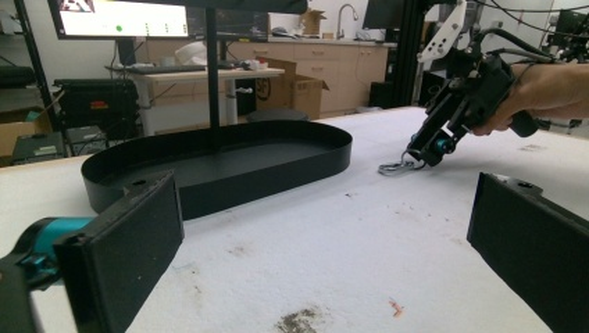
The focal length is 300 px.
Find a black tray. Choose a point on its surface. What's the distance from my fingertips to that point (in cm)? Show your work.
Where the fingertips would meet: pixel (320, 186), depth ≈ 11.4 cm
Black tray: pixel (278, 172), depth ≈ 28.7 cm
Forward = object depth − fingertip depth = 28.7 − 11.4 = 17.3 cm
Right of the fingertips ≈ -2.5 cm
Down from the fingertips ≈ -0.2 cm
Distance = √(forward² + right² + down²) = √(17.3² + (-2.5)² + (-0.2)²) = 17.5 cm
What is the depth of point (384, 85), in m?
3.28
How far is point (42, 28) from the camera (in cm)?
235.3
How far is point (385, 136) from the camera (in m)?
0.50
